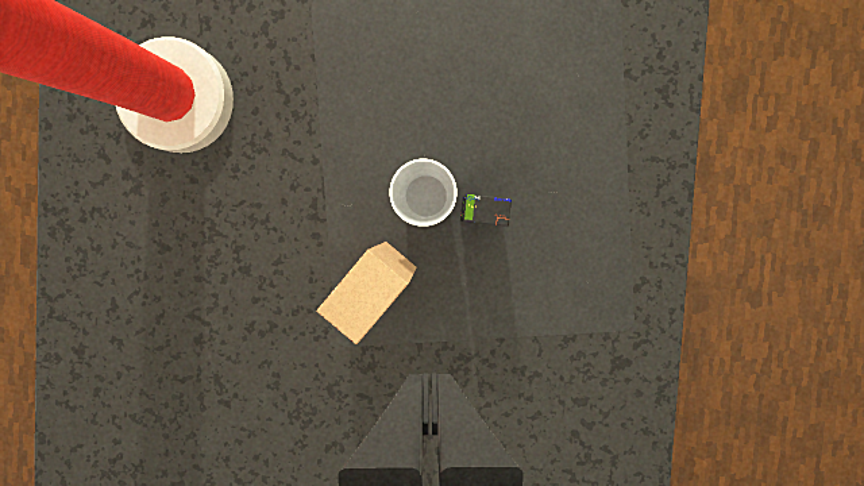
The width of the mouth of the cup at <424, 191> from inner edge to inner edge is 44 millimetres.
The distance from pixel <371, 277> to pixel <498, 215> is 99 millimetres.
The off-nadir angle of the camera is 3°.
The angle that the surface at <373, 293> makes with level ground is 0°.
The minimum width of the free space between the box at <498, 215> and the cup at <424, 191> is 7 millimetres.
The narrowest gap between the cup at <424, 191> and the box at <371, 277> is 27 millimetres.
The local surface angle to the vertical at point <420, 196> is 90°.
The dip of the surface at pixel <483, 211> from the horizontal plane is 0°.
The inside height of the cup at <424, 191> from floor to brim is 63 millimetres.
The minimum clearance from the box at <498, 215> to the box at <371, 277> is 53 millimetres.
